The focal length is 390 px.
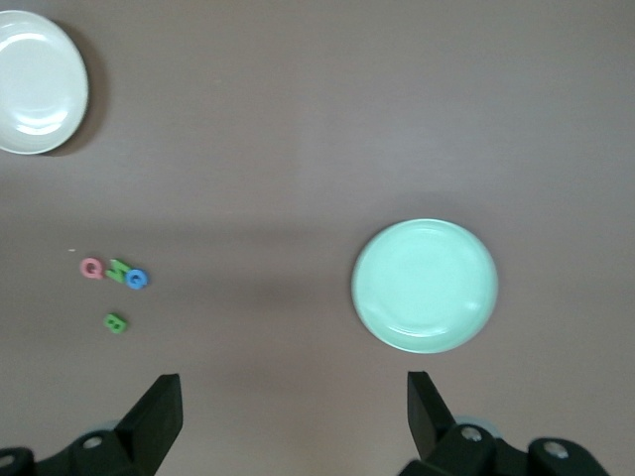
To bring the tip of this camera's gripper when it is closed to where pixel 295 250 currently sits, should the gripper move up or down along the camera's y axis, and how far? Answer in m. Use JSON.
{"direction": "up", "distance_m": 0.043}

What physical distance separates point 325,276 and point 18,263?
499mm

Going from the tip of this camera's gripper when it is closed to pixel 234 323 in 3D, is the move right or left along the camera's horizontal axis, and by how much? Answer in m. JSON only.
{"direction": "left", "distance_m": 0.123}

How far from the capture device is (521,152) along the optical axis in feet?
1.748

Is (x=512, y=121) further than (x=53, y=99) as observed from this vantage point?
No

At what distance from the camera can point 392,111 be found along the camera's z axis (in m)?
0.539

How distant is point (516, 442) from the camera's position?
59.2cm

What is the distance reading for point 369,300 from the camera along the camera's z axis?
1.858 ft

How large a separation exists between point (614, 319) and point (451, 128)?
14.46 inches

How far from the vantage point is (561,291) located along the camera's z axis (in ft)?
1.820

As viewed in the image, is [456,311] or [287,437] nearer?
[456,311]

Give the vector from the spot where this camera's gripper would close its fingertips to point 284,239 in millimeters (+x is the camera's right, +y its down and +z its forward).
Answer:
(-42, -60, 412)

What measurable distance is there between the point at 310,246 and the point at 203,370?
268 millimetres

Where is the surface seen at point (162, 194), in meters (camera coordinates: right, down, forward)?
(-0.239, -0.068, 0.581)

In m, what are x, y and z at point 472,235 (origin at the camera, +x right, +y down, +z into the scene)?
(0.215, -0.006, 0.539)

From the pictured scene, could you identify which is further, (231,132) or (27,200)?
(27,200)

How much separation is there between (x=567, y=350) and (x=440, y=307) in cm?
20.1

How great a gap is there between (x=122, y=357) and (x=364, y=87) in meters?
0.567

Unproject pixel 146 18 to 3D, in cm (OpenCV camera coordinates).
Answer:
(-25.0, -31.9, 54.7)

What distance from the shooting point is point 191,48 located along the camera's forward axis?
0.548m

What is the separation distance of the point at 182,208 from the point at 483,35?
494 mm

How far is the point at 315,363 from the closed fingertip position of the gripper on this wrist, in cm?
45.6

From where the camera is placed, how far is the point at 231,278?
0.591m

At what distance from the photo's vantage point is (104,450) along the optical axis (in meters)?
0.100

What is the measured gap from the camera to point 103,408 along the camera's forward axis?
64.0 cm
